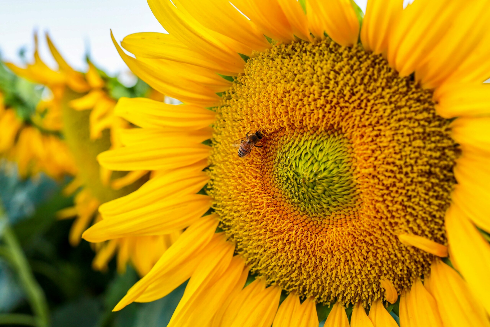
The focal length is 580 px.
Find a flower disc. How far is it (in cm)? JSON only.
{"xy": [330, 171], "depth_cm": 24.7}
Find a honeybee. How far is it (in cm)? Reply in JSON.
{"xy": [247, 143], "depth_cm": 26.6}
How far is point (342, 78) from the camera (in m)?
0.24
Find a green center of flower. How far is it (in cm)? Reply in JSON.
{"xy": [316, 172], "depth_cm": 25.0}
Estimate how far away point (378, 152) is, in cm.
23.6
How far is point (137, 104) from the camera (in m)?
0.29
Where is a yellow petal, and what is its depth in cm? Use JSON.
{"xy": [151, 218], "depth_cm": 29.0}
